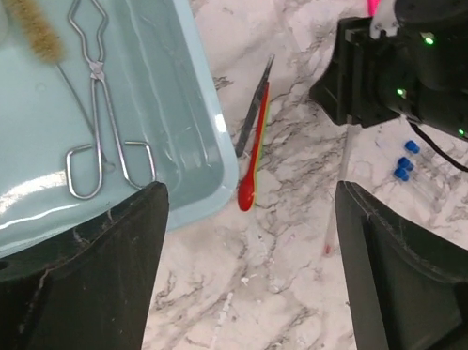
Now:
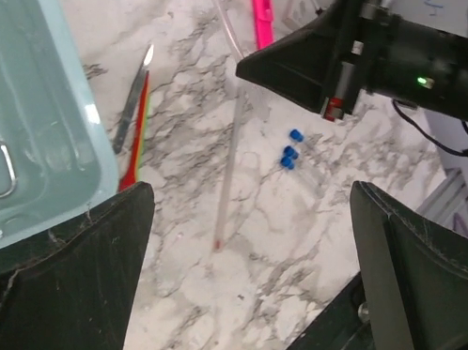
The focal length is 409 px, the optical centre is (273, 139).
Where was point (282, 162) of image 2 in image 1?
[396, 173]
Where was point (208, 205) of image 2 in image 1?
[319, 211]
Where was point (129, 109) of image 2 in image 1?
[250, 117]
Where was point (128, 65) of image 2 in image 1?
[251, 77]
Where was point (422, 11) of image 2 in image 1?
out of view
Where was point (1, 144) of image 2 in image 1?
[146, 145]
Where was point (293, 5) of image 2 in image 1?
hidden
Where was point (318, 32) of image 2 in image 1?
moved
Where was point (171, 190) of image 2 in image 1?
[285, 194]
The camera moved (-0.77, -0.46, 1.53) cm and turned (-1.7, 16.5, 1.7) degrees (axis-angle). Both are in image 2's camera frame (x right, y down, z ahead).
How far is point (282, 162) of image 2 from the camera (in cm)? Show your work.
Same point in image 1: (396, 173)
Lens distortion: small
Without the rotation = (396, 173) rotated by (1.7, -16.5, -1.7) degrees = (275, 158)
Disparity in x = 275 - 282 = -7 px, too small to triangulate
Depth by eye ≈ 52.5 cm
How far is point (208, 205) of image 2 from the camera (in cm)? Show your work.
Same point in image 1: (319, 211)
Lens distortion: small
Without the rotation = (319, 211) rotated by (1.7, -16.5, -1.7) degrees = (202, 199)
Disparity in x = 202 - 208 = -6 px, too small to triangulate
Depth by eye ≈ 45.0 cm
